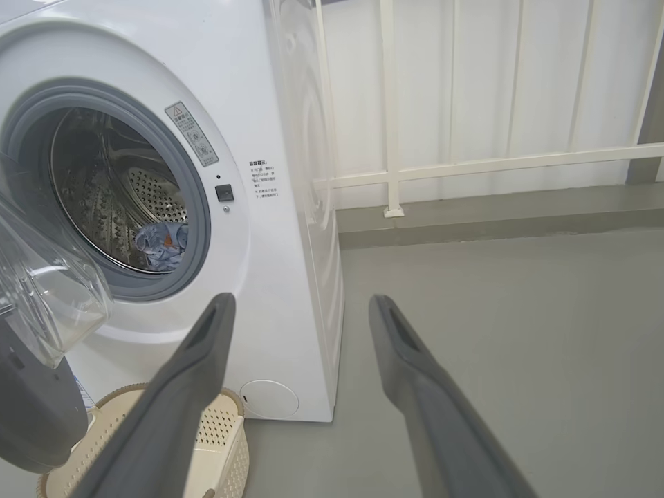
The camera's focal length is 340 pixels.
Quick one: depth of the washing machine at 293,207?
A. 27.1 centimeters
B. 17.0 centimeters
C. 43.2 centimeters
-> C
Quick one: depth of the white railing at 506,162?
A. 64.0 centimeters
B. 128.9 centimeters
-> B
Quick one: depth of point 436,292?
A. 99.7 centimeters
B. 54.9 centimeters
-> A
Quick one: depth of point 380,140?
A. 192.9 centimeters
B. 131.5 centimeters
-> B
